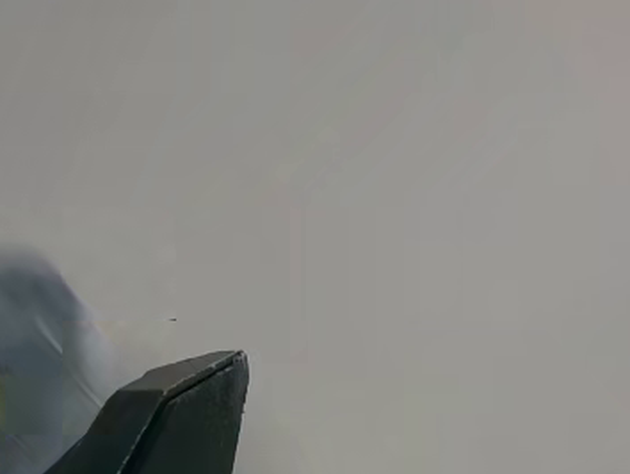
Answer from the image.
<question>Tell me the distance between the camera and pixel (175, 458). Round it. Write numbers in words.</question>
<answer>Eight centimetres</answer>
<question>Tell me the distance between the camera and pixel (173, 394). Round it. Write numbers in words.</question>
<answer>Eight centimetres</answer>
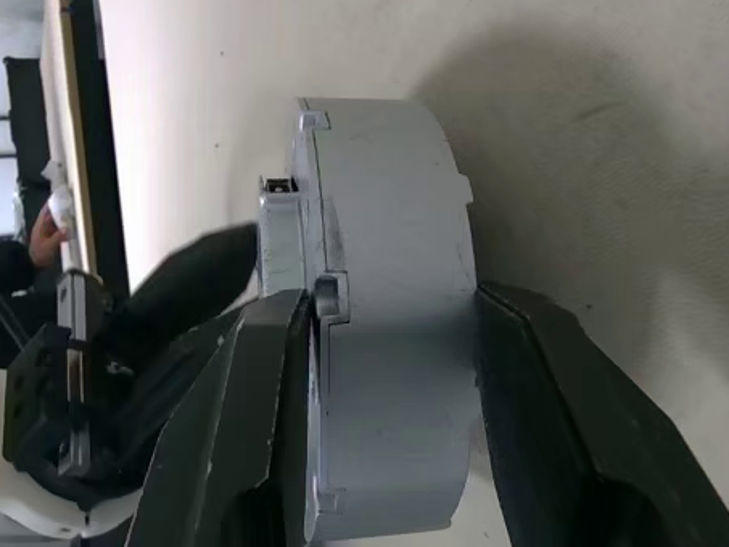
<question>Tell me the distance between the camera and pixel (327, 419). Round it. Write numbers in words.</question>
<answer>Ten centimetres</answer>
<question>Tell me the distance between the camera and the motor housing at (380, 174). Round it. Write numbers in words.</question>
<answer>Ten centimetres</answer>
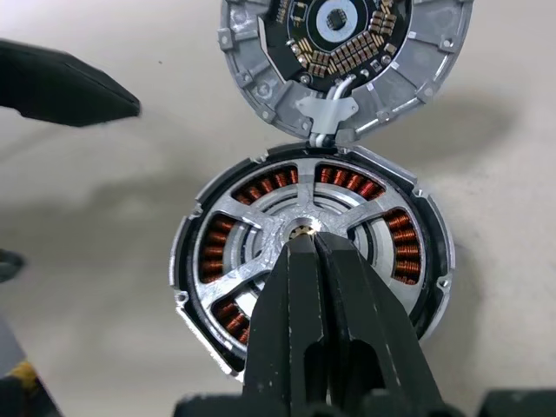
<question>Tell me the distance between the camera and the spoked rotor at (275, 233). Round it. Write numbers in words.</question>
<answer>Eleven centimetres</answer>
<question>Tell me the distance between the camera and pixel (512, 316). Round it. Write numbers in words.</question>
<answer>Twelve centimetres</answer>
